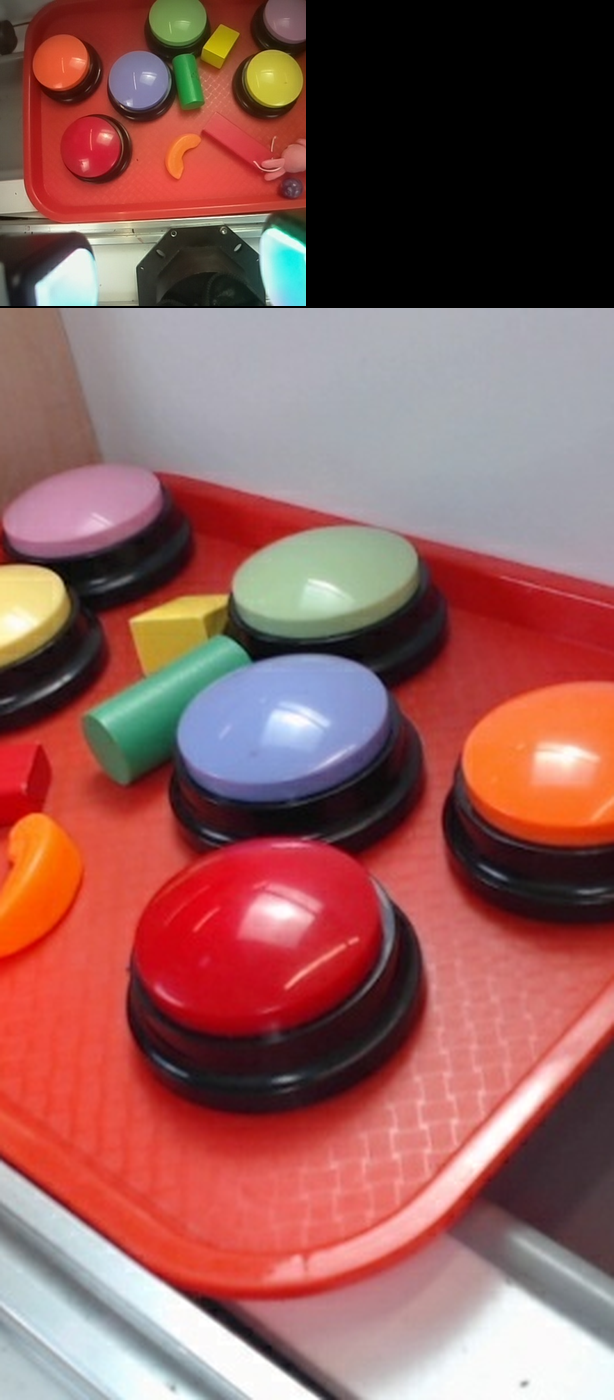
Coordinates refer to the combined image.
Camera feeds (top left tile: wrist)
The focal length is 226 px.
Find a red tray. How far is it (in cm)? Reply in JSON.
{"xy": [43, 197], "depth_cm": 27.5}
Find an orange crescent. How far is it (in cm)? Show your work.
Location: (174, 153)
Edge pixels: (169, 173), (191, 134)
Size in pixels = sqrt((191 - 169)**2 + (173 - 134)**2) = 45 px
Physical size ~ 5.6 cm
Distance = focal length * physical size / size in pixels = 226 * 5.6 / 45 = 28.1 cm
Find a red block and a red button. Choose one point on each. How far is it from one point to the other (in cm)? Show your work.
Red block: at (236, 142), depth ~ 27.9 cm
Red button: at (94, 146), depth ~ 25.5 cm
Gap across the image ~ 16.8 cm
Depth gap = 27.9 - 25.5 = 2.4 cm
Distance = sqrt(gap across the image**2 + depth gap**2) = sqrt(16.8**2 + 2.4**2) = 17.0 cm
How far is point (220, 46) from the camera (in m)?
0.276
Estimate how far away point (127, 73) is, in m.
0.258
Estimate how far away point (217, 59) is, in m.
0.280
